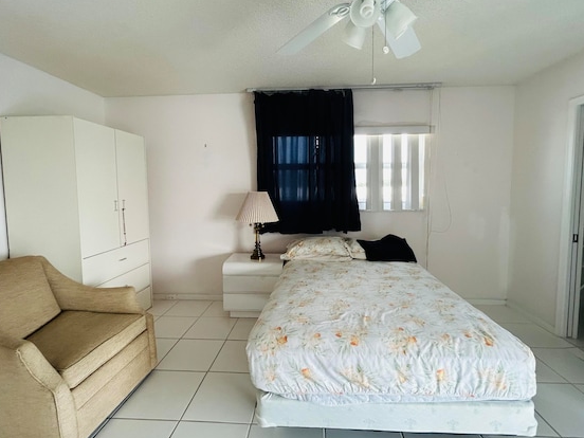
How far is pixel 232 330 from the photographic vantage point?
8.95 feet

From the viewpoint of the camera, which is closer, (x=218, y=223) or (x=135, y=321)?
(x=135, y=321)

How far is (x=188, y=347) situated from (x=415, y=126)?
10.3 feet

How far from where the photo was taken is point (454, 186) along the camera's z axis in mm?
3102

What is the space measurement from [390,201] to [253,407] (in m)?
2.36

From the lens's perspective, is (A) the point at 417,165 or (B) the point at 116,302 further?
(A) the point at 417,165

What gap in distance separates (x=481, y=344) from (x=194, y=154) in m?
3.14

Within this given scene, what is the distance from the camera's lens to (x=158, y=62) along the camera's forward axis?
2403mm

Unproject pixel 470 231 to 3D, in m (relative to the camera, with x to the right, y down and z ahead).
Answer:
(2.02, 0.13, 3.14)

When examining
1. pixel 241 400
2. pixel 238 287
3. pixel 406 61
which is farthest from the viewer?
pixel 238 287

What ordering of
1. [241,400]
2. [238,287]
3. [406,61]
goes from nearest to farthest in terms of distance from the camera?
[241,400] → [406,61] → [238,287]

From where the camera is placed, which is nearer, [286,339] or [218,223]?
[286,339]

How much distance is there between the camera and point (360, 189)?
3166 mm

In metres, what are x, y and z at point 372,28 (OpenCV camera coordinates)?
(0.56, -1.33, 1.88)

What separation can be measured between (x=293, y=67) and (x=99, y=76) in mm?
1868

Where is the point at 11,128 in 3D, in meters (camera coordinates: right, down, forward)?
(-2.19, -0.71, 2.21)

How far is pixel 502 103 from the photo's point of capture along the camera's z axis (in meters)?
2.96

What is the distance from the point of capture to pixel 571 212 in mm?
2352

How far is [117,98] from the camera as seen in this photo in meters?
3.32

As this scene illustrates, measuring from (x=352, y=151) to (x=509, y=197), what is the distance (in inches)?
71.8

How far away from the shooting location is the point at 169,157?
332cm

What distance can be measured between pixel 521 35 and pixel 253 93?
7.85 ft

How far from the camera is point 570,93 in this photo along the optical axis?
90.1 inches
